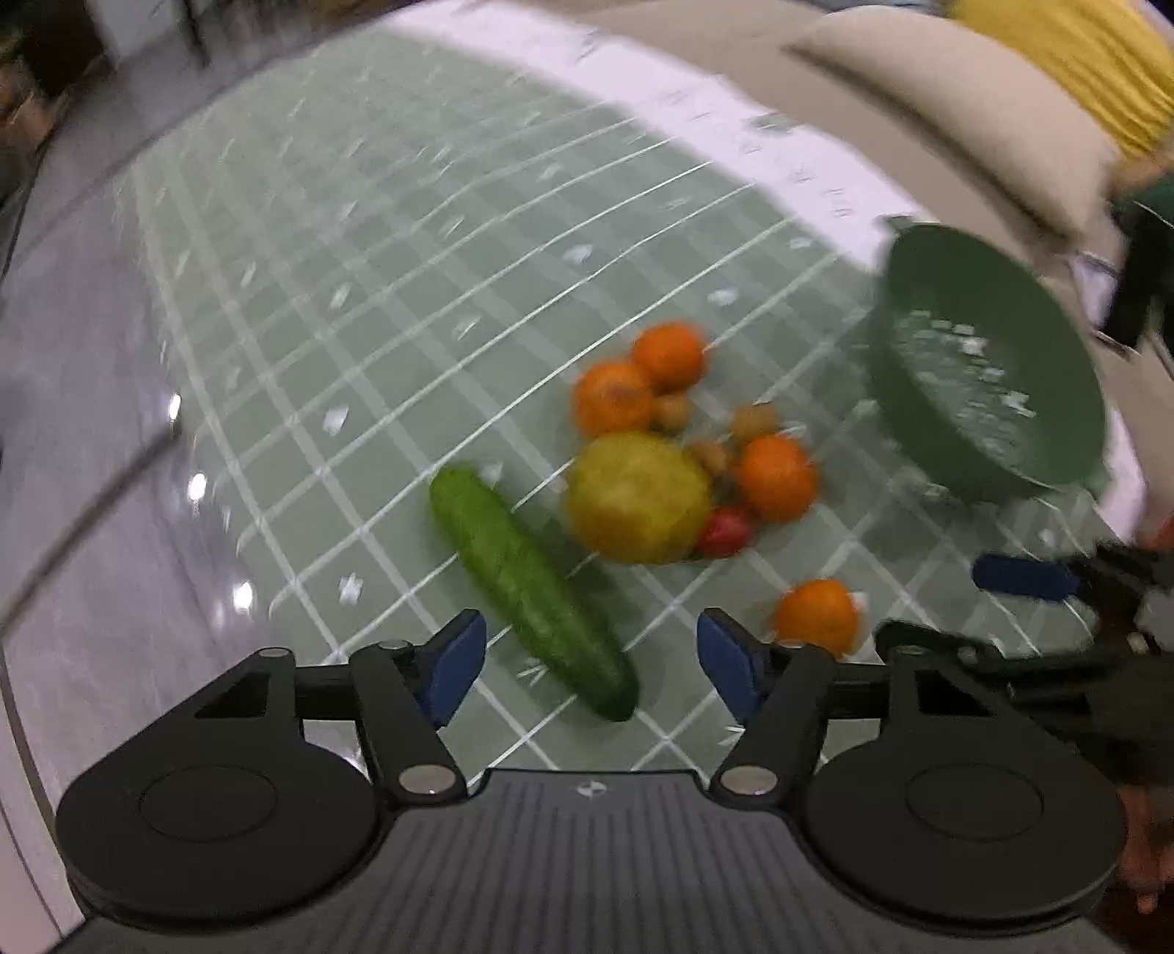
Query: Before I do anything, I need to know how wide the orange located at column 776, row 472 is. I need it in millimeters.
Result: ~45mm
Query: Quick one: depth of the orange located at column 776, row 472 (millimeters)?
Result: ~260mm
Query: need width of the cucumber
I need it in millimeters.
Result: ~32mm
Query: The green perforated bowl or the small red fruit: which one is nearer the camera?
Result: The small red fruit
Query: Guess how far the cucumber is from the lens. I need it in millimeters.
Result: ~248mm
